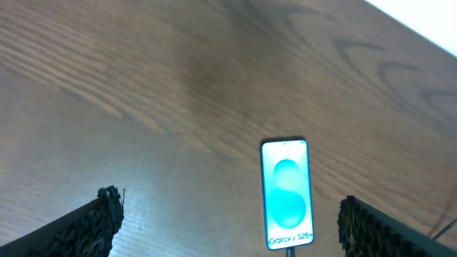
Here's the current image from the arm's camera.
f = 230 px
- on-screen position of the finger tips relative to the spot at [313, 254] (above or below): above
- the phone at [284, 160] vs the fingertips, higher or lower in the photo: higher
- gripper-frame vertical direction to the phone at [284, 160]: down
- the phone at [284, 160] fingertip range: 26.5 centimetres
